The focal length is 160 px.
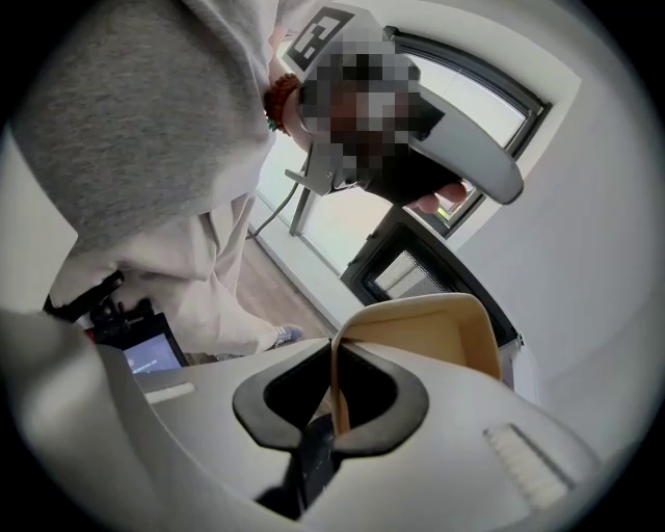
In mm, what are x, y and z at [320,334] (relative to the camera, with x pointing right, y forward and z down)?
(-93, 975, 469)

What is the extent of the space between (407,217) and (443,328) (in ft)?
0.620

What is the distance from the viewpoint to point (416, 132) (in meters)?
0.061

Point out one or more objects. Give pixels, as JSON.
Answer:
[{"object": "lit screen", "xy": [144, 351]}, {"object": "tan plastic food container", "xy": [437, 338]}]

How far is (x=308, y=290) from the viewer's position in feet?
3.577

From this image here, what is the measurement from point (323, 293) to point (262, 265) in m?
0.514

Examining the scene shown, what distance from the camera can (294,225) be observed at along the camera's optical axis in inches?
51.36

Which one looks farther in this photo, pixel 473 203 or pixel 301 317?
pixel 301 317

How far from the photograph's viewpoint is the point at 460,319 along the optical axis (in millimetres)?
127

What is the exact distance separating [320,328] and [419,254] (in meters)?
0.899

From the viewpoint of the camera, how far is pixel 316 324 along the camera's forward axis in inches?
39.68

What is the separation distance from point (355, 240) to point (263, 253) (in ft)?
2.463

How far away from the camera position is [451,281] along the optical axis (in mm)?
240

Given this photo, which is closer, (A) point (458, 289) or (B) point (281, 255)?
(A) point (458, 289)

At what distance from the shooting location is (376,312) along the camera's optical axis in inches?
4.34

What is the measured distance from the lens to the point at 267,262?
1175 mm

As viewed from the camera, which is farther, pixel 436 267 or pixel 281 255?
pixel 281 255

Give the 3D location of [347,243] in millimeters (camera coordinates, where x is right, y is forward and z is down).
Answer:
(102, 1224, -150)
